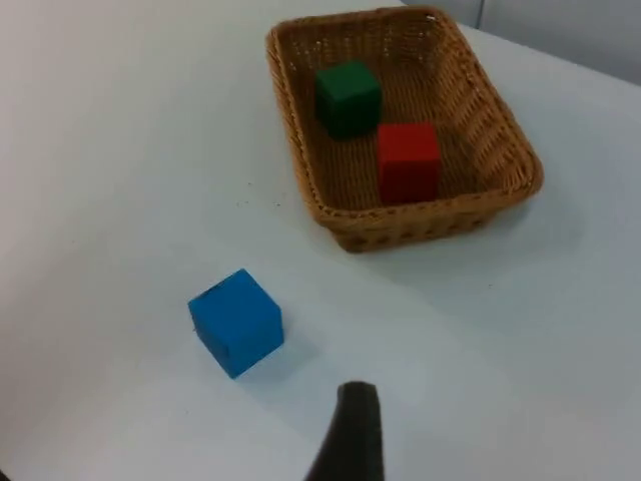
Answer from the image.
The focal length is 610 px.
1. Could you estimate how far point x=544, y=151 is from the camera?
About 0.602 meters
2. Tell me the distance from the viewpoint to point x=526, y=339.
About 0.471 meters
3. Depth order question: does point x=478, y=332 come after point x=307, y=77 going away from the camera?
No
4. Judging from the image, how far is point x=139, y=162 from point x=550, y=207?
About 0.390 meters
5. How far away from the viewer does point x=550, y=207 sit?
About 0.555 meters
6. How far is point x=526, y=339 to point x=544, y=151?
About 0.220 meters
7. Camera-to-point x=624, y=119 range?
About 0.628 meters
